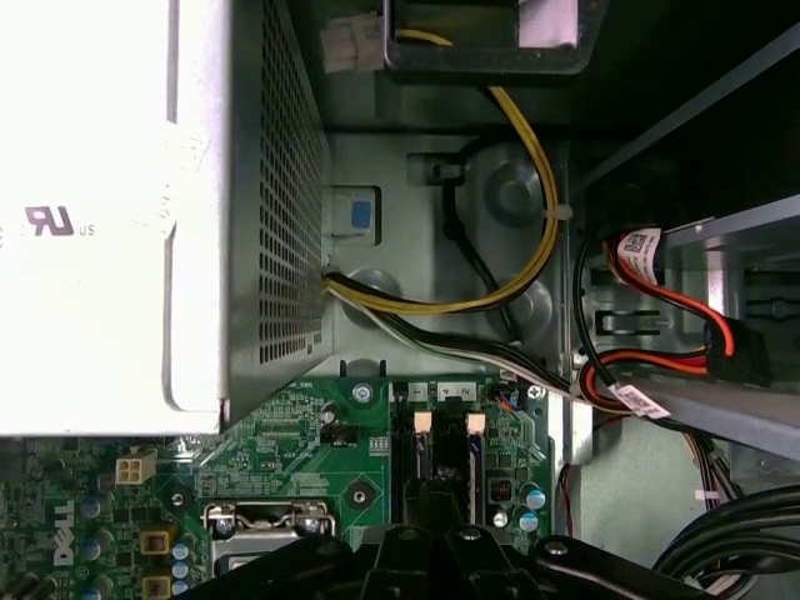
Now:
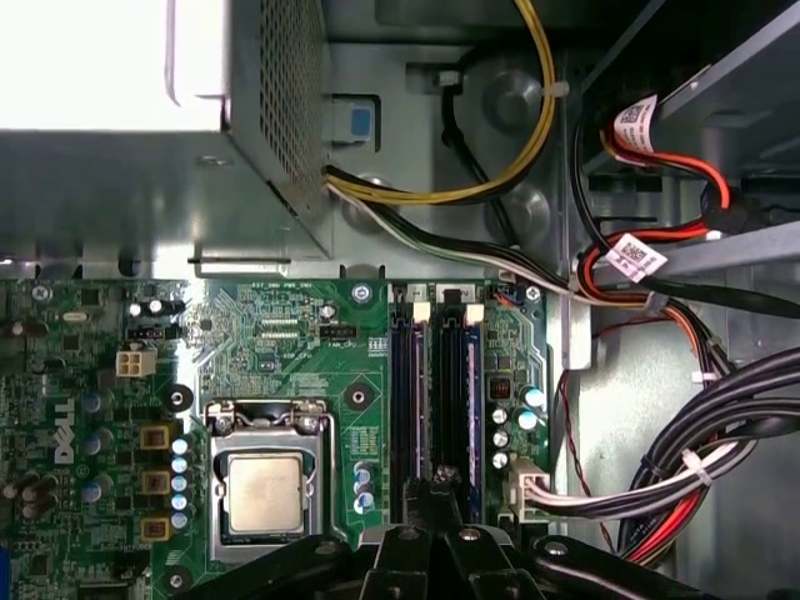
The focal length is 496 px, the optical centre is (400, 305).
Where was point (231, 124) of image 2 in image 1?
[230, 419]
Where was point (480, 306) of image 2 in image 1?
[481, 416]
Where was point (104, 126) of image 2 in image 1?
[101, 432]
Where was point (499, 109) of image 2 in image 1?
[501, 198]
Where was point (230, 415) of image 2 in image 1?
[231, 517]
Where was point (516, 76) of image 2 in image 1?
[519, 165]
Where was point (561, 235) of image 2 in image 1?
[563, 327]
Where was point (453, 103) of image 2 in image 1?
[454, 195]
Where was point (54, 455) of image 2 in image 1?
[53, 557]
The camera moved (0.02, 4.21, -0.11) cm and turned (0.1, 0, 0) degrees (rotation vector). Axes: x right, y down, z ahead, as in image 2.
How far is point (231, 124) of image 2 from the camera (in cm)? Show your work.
In image 1: (230, 419)
Lens distortion: small
Corrected for the turn = (230, 419) rotated by (-0.1, 0, 0) degrees = (230, 420)
Shift in y = 420 - 124 = 296 px
Pixels from centre = 420 - 305 = 115 px
Depth = (focal length * move down - pixels from centre * move ahead) / shift = (496 * 4.21 - 115 * (-0.11)) / 296 = (2088.16 - (-12.65)) / 296 = 2100.81 / 296 = 7.1 cm
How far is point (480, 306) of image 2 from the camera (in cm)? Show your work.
In image 1: (481, 416)
Lens distortion: small
Corrected for the turn = (481, 416) rotated by (-0.1, 0, 0) degrees = (481, 417)
Shift in y = 417 - 306 = 111 px
Pixels from centre = 417 - 305 = 112 px
Depth = (focal length * move down - pixels from centre * move ahead) / shift = (496 * 4.21 - 112 * (-0.11)) / 111 = (2088.16 - (-12.32)) / 111 = 2100.48 / 111 = 18.9 cm
